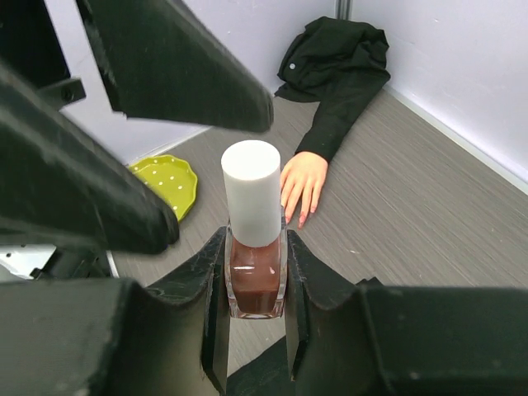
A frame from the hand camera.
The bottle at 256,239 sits 10.0 centimetres from the camera.
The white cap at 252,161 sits 8.5 centimetres from the camera.
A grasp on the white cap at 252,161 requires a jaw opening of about 1.5 centimetres.
